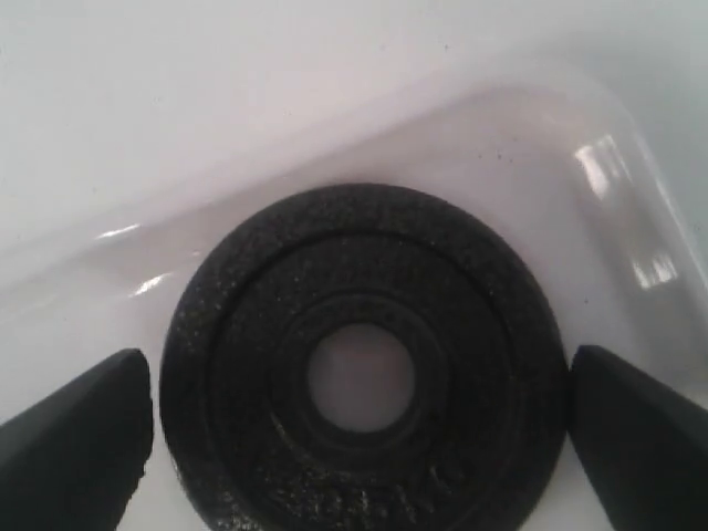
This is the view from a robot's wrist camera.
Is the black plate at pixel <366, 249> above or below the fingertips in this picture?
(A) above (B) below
(A) above
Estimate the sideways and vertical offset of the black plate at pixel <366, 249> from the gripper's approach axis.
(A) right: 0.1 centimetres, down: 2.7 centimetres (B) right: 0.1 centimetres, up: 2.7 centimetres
(B) right: 0.1 centimetres, up: 2.7 centimetres
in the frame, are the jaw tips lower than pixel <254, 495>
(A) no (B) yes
(A) no
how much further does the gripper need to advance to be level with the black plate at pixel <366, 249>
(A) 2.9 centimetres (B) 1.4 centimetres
(B) 1.4 centimetres
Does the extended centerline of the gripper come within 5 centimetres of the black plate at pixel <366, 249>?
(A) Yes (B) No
(A) Yes
